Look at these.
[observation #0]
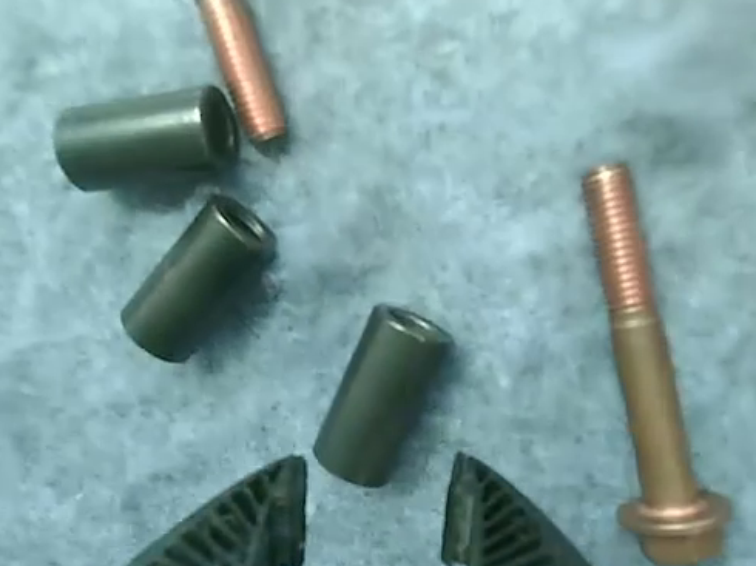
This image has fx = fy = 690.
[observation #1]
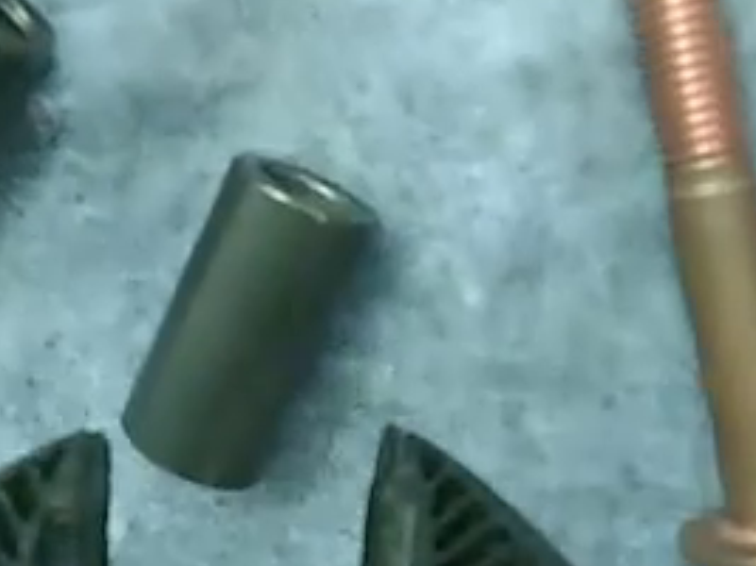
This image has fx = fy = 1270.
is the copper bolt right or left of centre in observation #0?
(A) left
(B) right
B
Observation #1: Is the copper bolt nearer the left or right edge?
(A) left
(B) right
B
